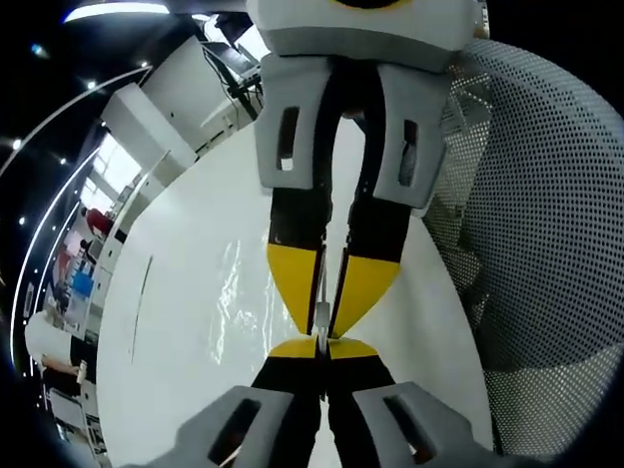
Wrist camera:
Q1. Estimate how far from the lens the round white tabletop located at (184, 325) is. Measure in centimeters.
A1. The depth is 26.0 cm.

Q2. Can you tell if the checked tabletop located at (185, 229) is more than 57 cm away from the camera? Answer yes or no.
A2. I can't spot any checked tabletop.

